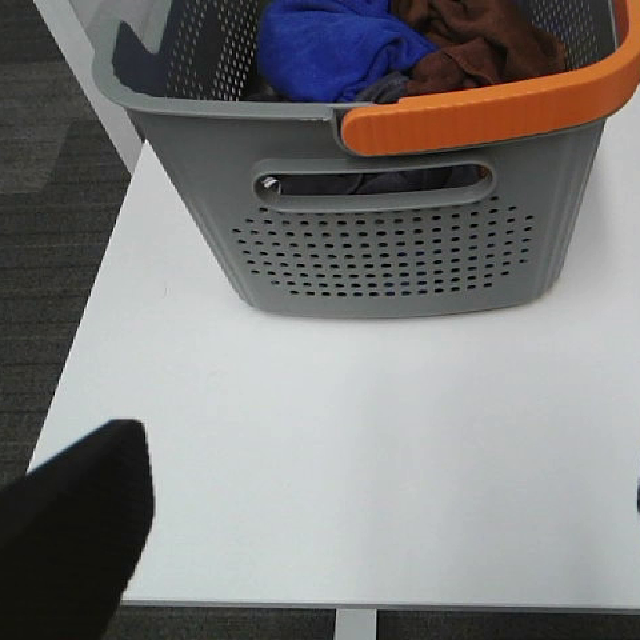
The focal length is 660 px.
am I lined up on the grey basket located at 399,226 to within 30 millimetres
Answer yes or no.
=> Yes.
